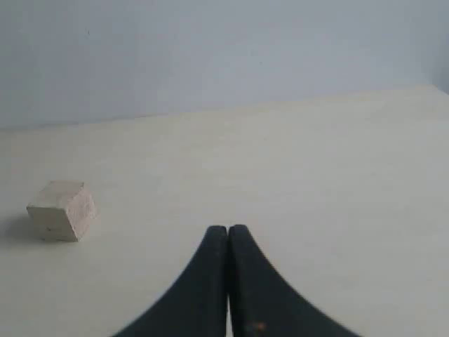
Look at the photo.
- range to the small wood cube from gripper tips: 12.6 inches
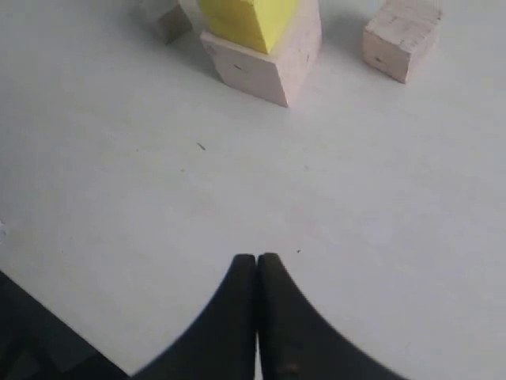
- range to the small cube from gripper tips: 11.6 inches
